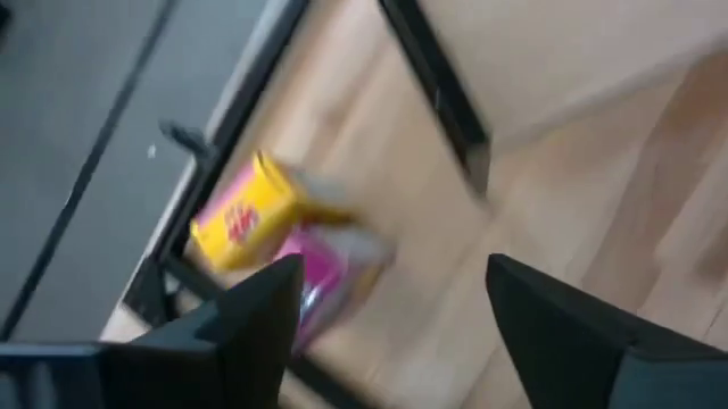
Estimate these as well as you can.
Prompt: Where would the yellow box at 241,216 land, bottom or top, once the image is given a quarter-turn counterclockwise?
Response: Bottom

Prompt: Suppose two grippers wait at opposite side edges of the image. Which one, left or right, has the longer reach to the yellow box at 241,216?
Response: Right

